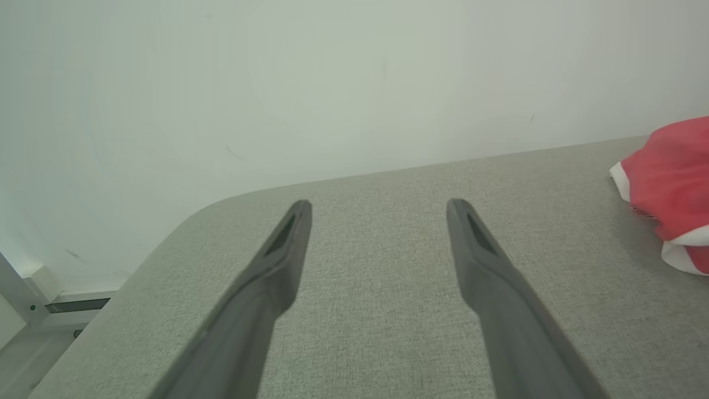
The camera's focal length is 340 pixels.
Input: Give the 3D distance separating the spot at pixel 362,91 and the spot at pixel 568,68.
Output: 0.37 m
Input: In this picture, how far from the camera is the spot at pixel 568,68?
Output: 0.58 m
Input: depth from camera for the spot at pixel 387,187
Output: 0.45 m
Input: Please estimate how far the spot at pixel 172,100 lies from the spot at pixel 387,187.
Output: 0.47 m
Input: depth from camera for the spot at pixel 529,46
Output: 0.56 m
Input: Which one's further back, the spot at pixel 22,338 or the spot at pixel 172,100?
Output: the spot at pixel 22,338
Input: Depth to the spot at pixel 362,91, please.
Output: 0.62 m
